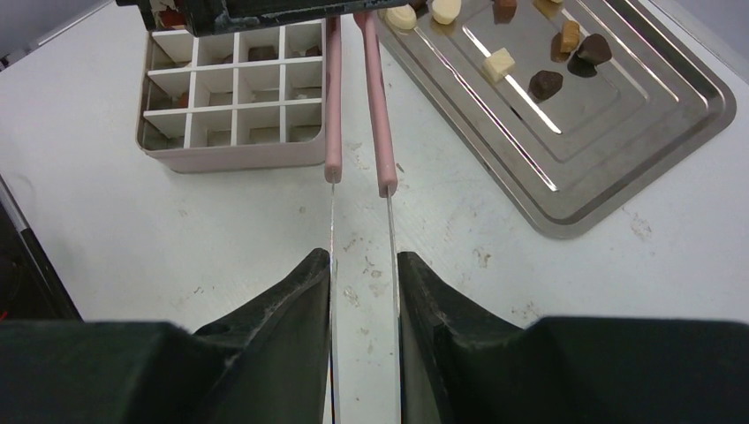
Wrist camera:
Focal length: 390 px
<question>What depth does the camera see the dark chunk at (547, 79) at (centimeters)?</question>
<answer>40.3 cm</answer>
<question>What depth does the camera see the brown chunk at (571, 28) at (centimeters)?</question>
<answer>41.4 cm</answer>
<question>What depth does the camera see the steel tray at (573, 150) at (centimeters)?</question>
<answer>39.9 cm</answer>
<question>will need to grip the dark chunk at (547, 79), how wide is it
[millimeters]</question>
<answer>32 mm</answer>
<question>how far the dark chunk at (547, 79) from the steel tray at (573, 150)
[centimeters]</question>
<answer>8.0 cm</answer>
